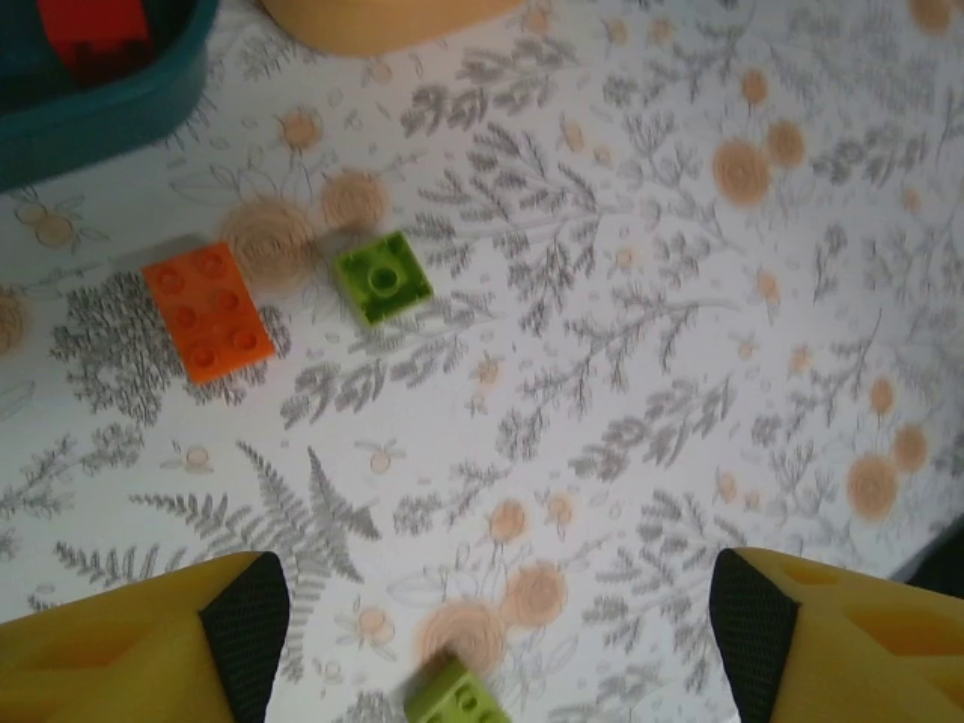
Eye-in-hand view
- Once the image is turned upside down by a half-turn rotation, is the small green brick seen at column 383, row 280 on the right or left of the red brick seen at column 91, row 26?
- left
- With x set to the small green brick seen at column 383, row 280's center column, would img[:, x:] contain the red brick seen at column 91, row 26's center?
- no
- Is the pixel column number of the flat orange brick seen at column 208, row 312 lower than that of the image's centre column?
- yes
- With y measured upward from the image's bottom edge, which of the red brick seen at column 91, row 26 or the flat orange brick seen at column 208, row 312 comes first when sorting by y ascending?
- the flat orange brick
